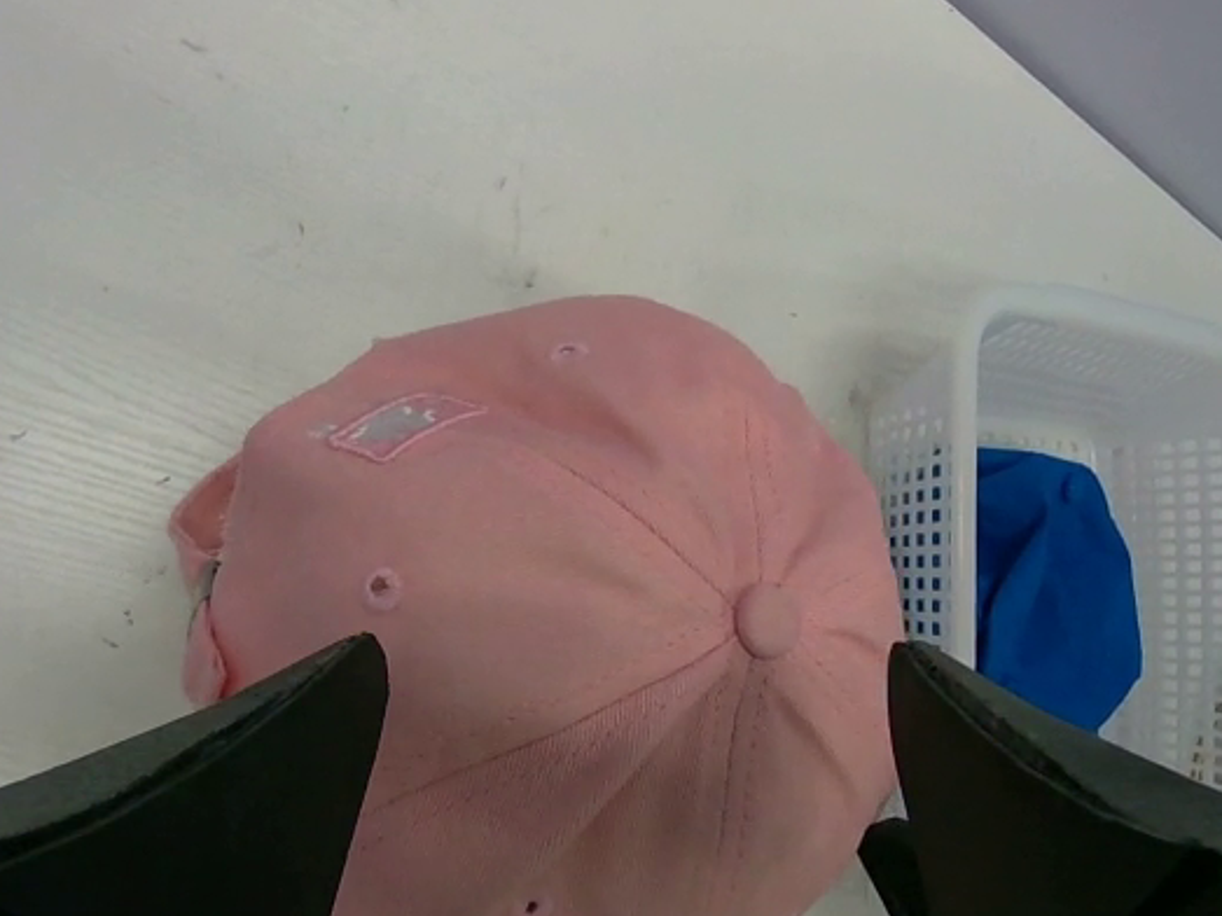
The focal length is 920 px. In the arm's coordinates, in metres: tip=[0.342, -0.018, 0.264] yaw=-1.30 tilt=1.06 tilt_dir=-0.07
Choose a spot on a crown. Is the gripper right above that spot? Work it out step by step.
Crown: at (585, 655)
Going straight down, the gripper lands at: (603, 651)
Gap right in the image ≈ -0.003 m
Gap up in the image ≈ 0.000 m
Image right, in the arm's axes = (cos(yaw), sin(yaw)) = (cos(-1.30), sin(-1.30)) = (0.267, -0.964)
Image up, in the arm's axes = (-sin(yaw), cos(yaw)) = (0.964, 0.267)
Move = gap right × image right + gap up × image up = -0.003 × (0.267, -0.964) + 0.000 × (0.964, 0.267) = (-0.001, 0.003) m
Goal = tip + move = (0.342, -0.018) + (-0.001, 0.003) = (0.341, -0.015) m
Distance to move = √((-0.001)² + 0.003²) = 0.003 m
Lined up (within 0.02 m)? 0.003 < 0.02, so yes
